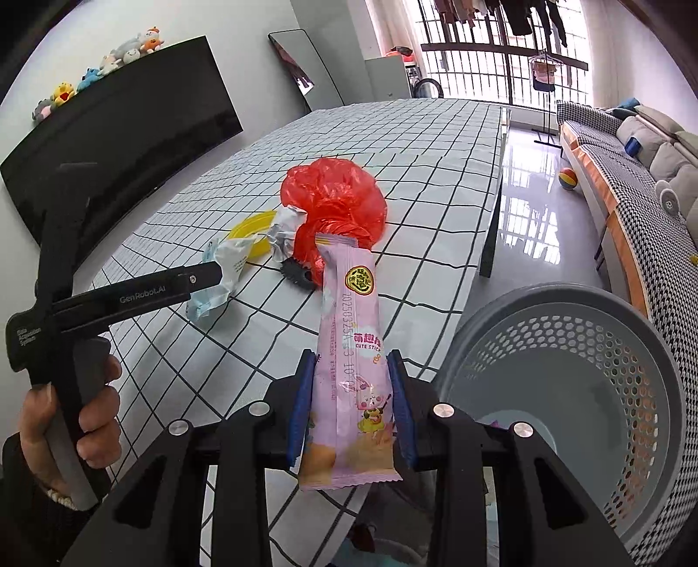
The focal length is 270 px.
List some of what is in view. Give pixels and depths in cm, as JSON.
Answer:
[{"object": "pink snack wrapper", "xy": [351, 332], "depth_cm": 10.9}, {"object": "grey basket", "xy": [567, 392], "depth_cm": 23.9}]

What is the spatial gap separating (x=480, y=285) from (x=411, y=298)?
103.8 cm

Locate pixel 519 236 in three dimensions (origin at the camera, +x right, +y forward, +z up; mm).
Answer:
(931, 1233, 337)

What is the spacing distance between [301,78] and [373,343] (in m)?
2.353

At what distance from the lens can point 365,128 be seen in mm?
555

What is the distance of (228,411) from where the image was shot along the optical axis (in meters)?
0.168

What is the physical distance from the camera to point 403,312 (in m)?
0.188

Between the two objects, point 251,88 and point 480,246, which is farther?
point 251,88

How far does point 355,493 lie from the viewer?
0.107 metres

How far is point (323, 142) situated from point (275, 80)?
1.731m

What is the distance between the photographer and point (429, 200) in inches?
10.91

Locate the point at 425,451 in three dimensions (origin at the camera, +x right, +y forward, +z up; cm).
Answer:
(2.0, 6.1, -4.1)

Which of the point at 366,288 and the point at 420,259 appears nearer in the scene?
the point at 366,288

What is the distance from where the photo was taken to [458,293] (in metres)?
0.183

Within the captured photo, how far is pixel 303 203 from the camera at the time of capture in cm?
22.5

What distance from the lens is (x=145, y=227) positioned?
0.557 meters

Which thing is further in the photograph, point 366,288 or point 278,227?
point 278,227

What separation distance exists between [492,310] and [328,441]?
0.569ft
